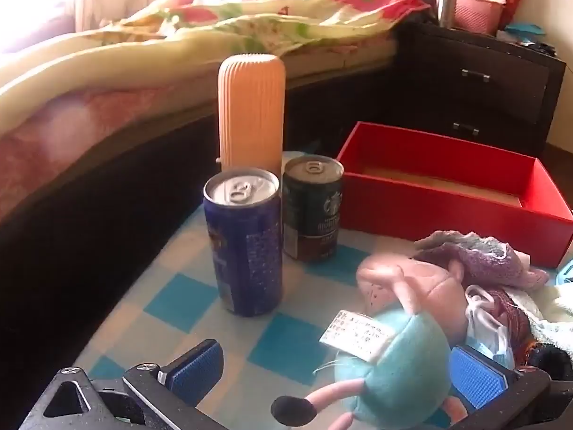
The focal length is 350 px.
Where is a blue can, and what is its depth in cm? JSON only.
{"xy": [241, 199], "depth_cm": 22.0}
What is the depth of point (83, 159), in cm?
34.7
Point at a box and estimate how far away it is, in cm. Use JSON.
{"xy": [429, 199], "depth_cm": 35.1}
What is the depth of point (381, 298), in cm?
23.1
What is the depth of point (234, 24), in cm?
53.8
